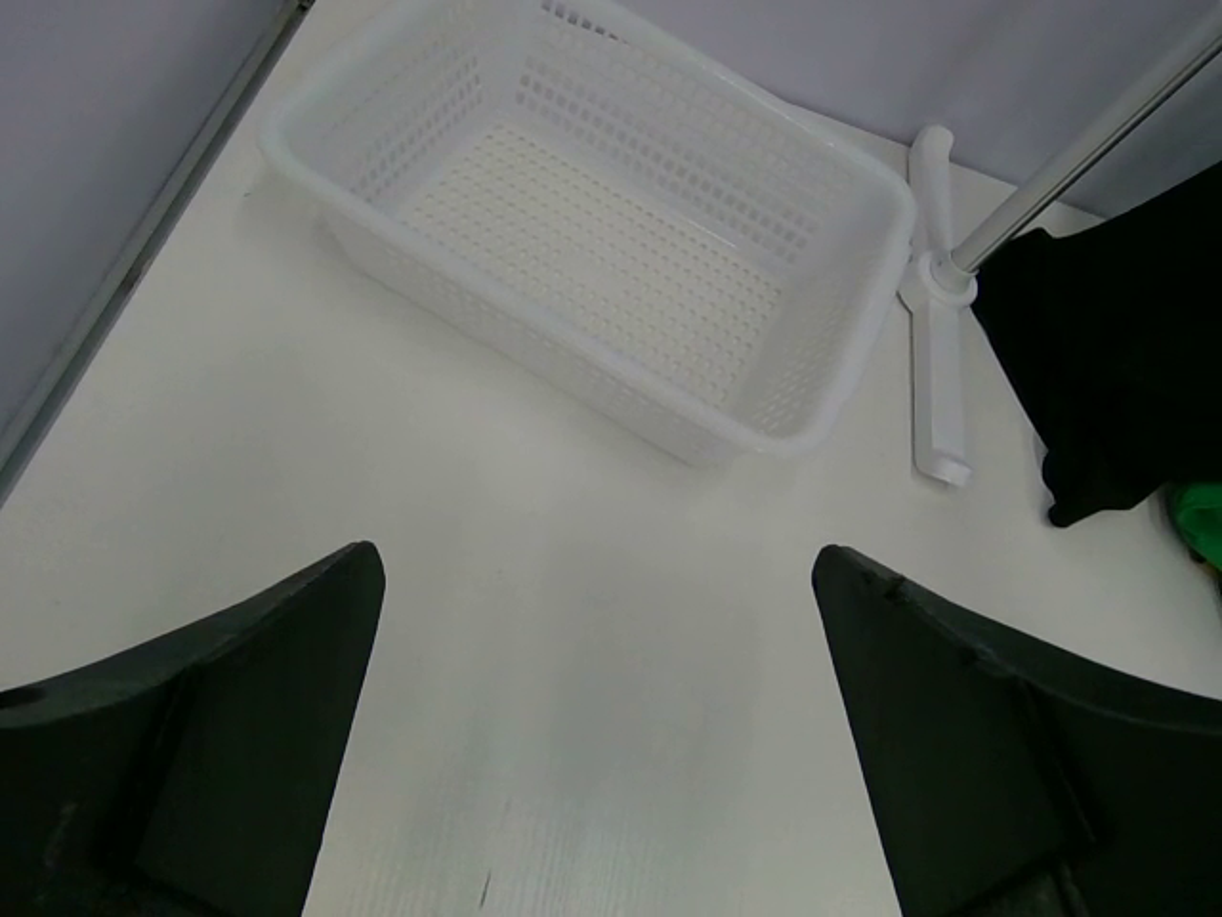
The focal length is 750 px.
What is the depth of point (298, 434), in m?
0.425
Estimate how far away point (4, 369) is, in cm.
40.6
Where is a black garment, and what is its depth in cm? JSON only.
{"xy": [1100, 319], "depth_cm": 56.7}
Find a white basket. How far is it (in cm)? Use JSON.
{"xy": [537, 167], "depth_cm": 55.9}
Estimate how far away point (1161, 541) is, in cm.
56.4
